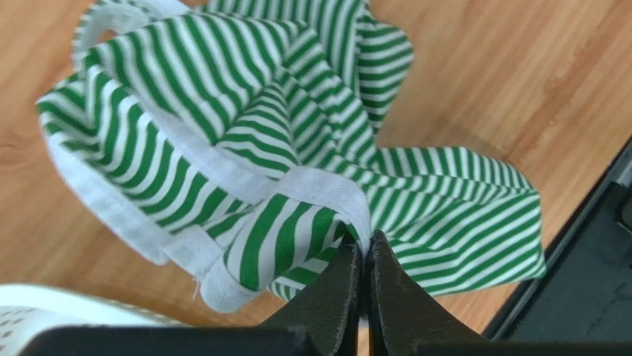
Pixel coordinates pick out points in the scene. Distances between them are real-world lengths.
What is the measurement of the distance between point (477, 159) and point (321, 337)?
0.266m

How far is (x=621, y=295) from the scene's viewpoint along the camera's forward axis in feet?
1.152

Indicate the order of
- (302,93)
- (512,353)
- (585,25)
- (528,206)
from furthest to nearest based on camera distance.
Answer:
1. (585,25)
2. (528,206)
3. (302,93)
4. (512,353)

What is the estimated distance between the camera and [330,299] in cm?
9.1

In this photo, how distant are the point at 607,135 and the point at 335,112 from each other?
225 mm

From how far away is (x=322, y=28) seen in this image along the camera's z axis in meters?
0.309

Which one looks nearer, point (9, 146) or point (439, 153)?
point (439, 153)

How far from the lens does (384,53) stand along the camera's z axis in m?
0.321

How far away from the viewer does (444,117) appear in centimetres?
35.9

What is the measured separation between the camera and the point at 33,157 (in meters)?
0.366

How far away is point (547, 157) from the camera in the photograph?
357 millimetres

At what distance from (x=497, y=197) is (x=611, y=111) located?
5.20 inches

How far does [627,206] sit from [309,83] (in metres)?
0.260

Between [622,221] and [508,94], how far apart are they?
0.432 ft

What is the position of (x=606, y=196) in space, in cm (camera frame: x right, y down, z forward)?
(22.9, 1.5, 35.5)

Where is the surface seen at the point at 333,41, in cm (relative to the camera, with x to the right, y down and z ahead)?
(1.2, -8.6, 30.8)

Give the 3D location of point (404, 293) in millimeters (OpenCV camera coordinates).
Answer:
(18, 23, 93)

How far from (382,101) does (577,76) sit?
6.34 inches

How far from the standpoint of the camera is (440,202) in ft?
1.033

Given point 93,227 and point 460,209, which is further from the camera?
point 93,227

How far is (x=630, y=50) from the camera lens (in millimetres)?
355

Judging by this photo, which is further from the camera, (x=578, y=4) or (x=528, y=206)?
(x=578, y=4)

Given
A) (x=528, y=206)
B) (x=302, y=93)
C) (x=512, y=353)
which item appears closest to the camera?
(x=512, y=353)
